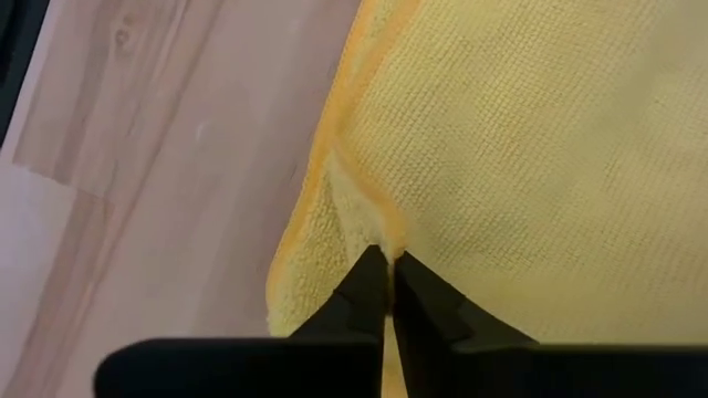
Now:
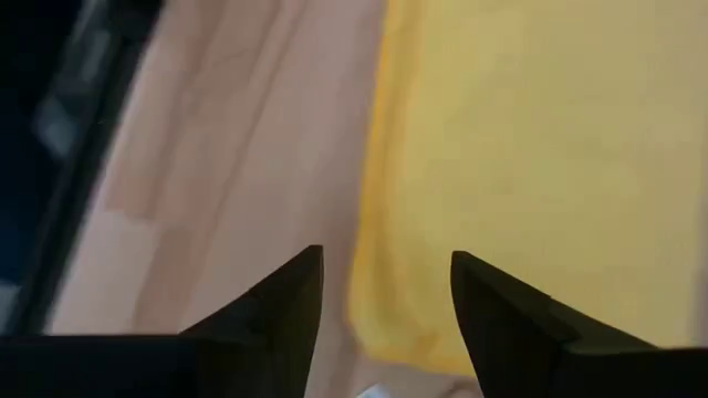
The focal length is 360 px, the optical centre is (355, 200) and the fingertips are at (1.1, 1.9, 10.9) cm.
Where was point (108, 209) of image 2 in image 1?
[16, 163]
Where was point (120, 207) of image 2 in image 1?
[28, 162]
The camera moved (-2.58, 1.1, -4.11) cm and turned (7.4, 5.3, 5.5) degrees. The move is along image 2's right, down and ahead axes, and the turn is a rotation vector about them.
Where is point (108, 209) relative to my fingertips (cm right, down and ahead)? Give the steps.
Match in image 1: (16, 163)
Lens distortion: small
Without the rotation = (16, 163) rotated by (-7.4, -5.3, -5.5) degrees = (-53, 246)
Shift in x = -53 - 108 = -161 px
Pixels from centre = -53 - 355 = -408 px
Depth = (focal length · move right - pixels from centre · move ahead) / shift = (360 · (-2.58) - (-408) · (-4.11)) / (-161) = (-928.8 - 1676.88) / (-161) = -2605.68 / (-161) = 16.2 cm
Right of the camera = (x - centre x) · depth / focal length = (108 - 355) · 16.2 / 360 = -11.1 cm
Down from the camera = (y - centre y) · depth / focal length = (209 - 200) · 16.2 / 360 = 0.4 cm
From the fingertips = (right, down, depth) - fingertips = (-11.1, 0.4, 16.2) - (1.1, 1.9, 10.9) = (-12.2, -1.5, 5.3) cm
Would the fingertips close on that exact spot? no
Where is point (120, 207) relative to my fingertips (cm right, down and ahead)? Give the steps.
Match in image 1: (28, 162)
Lens distortion: small
Without the rotation = (28, 162) rotated by (-7.4, -5.3, -5.5) degrees = (-39, 243)
Shift in x = -39 - 120 = -159 px
Pixels from centre = -39 - 355 = -394 px
Depth = (focal length · move right - pixels from centre · move ahead) / shift = (360 · (-2.58) - (-394) · (-4.11)) / (-159) = (-928.8 - 1619.34) / (-159) = -2548.14 / (-159) = 16.0 cm
Right of the camera ≈ -10.6 cm
Down from the camera ≈ 0.3 cm
From the fingertips = (right, down, depth) - fingertips = (-10.6, 0.3, 16.0) - (1.1, 1.9, 10.9) = (-11.7, -1.6, 5.1) cm
Would the fingertips close on that exact spot? no
